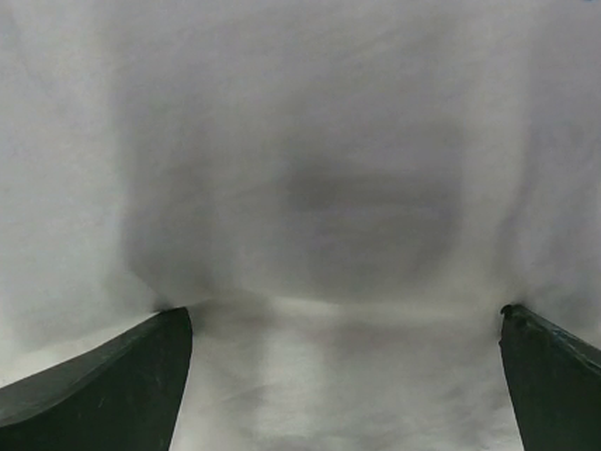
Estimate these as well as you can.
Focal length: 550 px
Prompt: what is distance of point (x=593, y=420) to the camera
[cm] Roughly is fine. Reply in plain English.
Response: The range from the camera to point (x=593, y=420) is 9 cm.

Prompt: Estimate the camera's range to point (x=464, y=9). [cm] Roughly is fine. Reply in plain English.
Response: Point (x=464, y=9) has a depth from the camera of 12 cm.

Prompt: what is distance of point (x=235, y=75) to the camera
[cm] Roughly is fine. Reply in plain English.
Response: From where the picture was taken, point (x=235, y=75) is about 13 cm away.

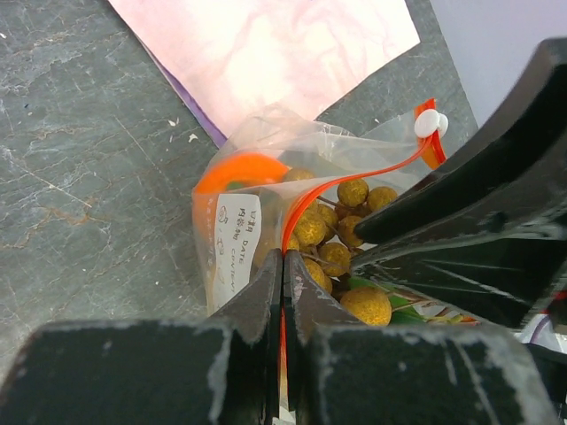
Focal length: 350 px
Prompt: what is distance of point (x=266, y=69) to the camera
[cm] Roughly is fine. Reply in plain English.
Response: The range from the camera to point (x=266, y=69) is 41 cm.

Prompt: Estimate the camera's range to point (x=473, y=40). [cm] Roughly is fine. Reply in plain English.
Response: Point (x=473, y=40) has a depth from the camera of 60 cm.

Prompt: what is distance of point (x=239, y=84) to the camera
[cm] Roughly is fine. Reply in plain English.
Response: From where the picture was taken, point (x=239, y=84) is about 40 cm away.

